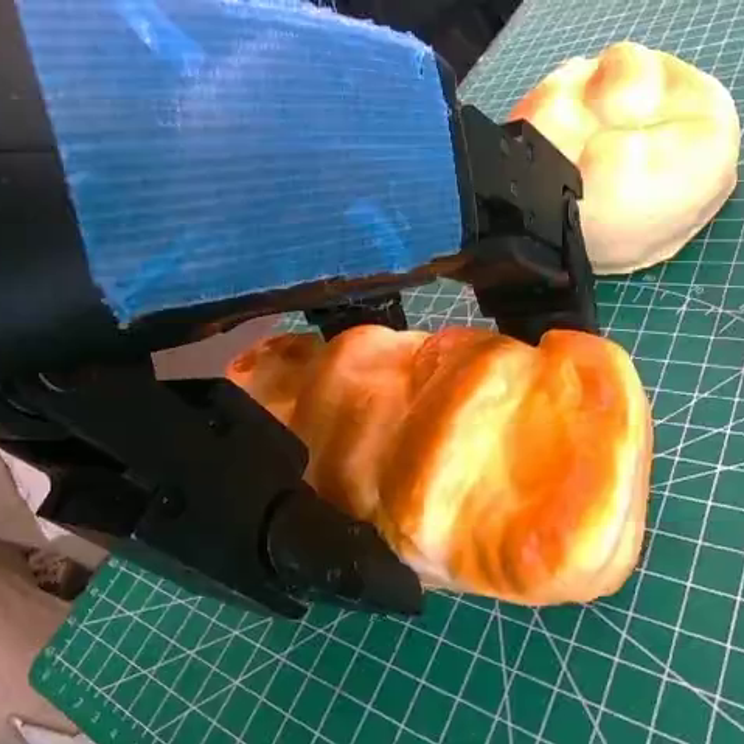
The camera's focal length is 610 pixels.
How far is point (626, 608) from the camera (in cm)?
12.7
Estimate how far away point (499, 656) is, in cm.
13.1
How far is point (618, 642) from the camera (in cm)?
12.4
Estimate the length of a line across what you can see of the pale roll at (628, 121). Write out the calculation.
Physical size ≈ 6.5 cm
Endpoints: (593, 56), (691, 238)
Size in pixels = √((691 − 593)² + (238 − 56)²) = 207 px
